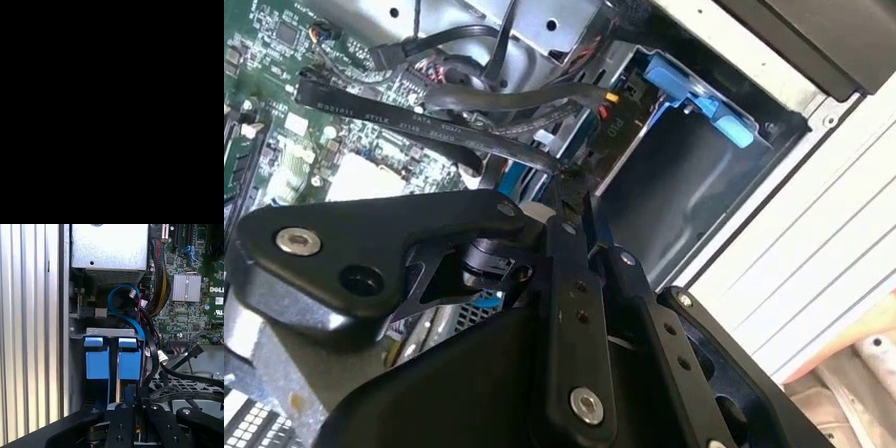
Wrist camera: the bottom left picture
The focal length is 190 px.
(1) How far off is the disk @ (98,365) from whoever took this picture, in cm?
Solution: 17.2 cm.
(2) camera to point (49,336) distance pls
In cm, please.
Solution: 32.8 cm.
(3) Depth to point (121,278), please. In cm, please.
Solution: 18.9 cm.
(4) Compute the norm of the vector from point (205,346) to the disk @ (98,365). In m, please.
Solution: 0.229 m.
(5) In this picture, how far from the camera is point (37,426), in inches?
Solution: 13.7 in.
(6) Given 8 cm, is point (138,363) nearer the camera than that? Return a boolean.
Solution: False
